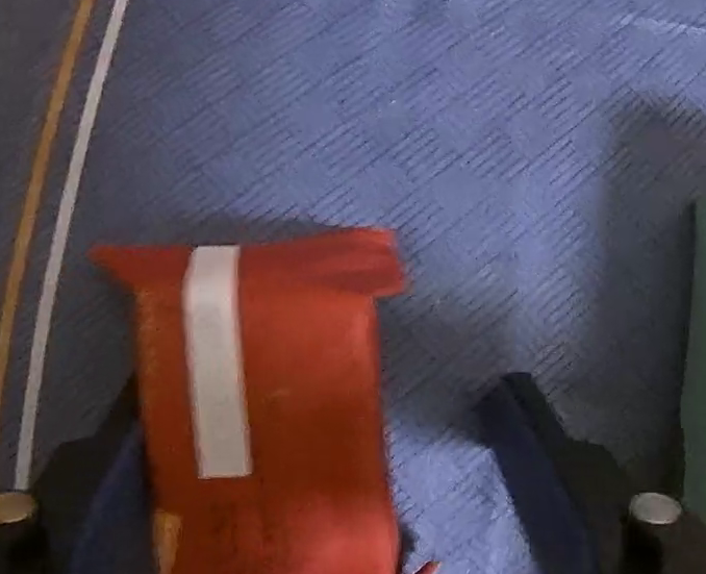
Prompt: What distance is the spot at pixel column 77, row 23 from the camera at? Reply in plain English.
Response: Depth: 14.2 centimetres.

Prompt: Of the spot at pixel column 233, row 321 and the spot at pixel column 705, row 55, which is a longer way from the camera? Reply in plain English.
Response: That would be the spot at pixel column 705, row 55.

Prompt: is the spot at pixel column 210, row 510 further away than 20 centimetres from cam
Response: nope

